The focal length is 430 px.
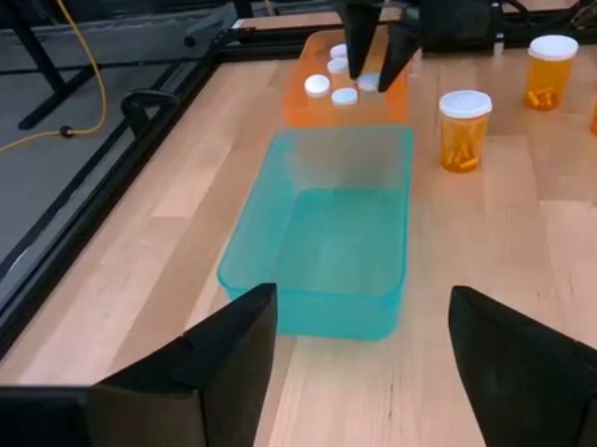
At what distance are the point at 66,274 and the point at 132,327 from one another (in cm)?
10.9

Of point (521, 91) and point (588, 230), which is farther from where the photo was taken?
point (521, 91)

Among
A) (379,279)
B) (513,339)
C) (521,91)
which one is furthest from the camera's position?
(521,91)

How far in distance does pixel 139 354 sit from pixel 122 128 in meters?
2.29

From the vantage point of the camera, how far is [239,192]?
463mm

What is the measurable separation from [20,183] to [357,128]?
2.29 m

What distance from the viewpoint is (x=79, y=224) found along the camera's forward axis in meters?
0.45

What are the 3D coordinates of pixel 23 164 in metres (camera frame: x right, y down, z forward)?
(-1.418, -0.303, 2.323)

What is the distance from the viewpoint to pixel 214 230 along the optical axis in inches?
16.88

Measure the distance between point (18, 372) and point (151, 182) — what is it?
0.23 m

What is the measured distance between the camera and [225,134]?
550 millimetres

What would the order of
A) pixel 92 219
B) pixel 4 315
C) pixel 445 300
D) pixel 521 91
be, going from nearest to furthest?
pixel 445 300, pixel 4 315, pixel 92 219, pixel 521 91

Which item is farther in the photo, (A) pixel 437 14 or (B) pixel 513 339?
(A) pixel 437 14

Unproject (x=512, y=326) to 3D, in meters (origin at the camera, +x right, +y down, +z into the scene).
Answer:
(0.040, 0.019, 0.077)

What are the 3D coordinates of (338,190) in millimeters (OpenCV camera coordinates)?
(41, -33, 434)

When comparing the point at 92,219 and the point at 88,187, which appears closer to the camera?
the point at 92,219

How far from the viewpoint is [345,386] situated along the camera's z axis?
0.958ft

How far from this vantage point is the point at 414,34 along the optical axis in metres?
0.38

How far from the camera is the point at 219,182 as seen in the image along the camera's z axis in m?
0.48

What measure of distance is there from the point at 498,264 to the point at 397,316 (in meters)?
0.11

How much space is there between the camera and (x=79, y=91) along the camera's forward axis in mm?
2833

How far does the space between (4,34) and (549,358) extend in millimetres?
4778

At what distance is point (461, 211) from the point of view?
384mm
